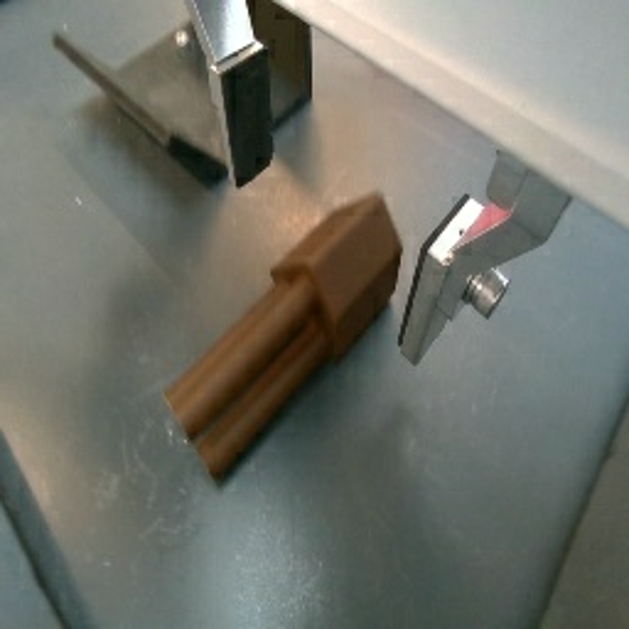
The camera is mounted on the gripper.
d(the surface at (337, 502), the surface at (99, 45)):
31.4 cm
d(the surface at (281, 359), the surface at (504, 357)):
9.8 cm
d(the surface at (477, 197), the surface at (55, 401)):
22.2 cm
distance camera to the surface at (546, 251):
19.0 cm
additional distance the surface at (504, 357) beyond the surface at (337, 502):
2.3 cm
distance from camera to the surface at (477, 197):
20.9 cm
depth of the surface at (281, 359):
14.7 cm
